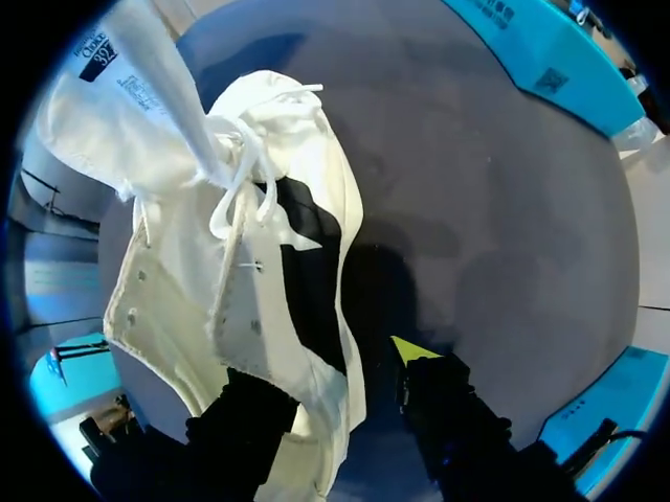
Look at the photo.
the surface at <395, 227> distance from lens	15 centimetres
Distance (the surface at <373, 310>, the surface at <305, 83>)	22 centimetres
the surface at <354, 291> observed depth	15 centimetres
